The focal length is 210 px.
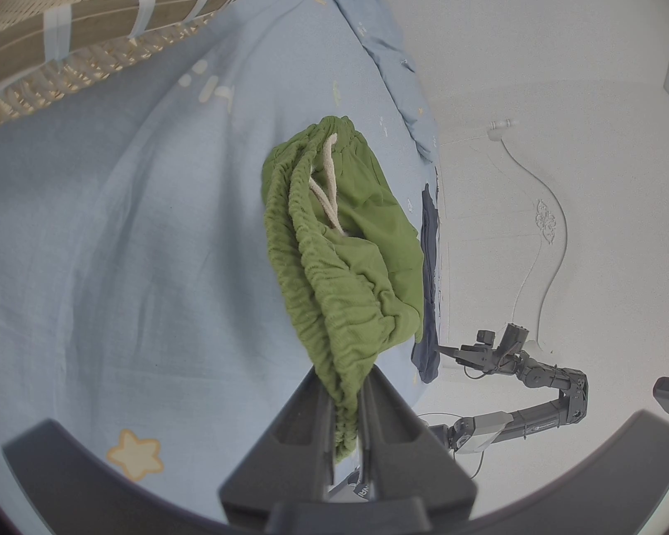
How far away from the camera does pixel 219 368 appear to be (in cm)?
12.8

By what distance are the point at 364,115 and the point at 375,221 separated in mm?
271

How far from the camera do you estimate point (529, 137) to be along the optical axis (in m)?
0.818

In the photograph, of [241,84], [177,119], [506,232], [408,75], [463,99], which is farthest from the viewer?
[463,99]

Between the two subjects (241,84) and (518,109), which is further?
(518,109)

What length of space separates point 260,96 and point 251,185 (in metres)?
0.089

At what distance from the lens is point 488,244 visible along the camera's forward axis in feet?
2.880

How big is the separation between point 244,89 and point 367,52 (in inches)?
20.09

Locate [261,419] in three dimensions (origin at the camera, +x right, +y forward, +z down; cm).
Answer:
(-6.0, 14.9, 12.2)

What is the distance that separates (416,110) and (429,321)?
2.356 ft

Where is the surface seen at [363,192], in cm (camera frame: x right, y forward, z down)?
(2.9, 20.4, -7.4)

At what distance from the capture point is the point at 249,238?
0.503 feet

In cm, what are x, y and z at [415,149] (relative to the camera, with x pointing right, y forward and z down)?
(30.8, 71.7, -45.1)

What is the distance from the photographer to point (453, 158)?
107.7 centimetres

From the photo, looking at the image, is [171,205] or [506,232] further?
[506,232]

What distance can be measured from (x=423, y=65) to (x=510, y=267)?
4.899ft

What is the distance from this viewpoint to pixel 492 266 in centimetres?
85.0

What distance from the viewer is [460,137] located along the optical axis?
3.530 ft

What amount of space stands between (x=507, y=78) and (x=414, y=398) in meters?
2.128

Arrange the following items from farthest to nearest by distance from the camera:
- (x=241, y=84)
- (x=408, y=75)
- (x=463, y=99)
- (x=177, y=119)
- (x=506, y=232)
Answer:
(x=463, y=99), (x=506, y=232), (x=408, y=75), (x=241, y=84), (x=177, y=119)

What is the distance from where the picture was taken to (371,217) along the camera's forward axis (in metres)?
0.214

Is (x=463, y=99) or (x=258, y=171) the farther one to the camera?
(x=463, y=99)

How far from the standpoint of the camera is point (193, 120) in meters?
0.108
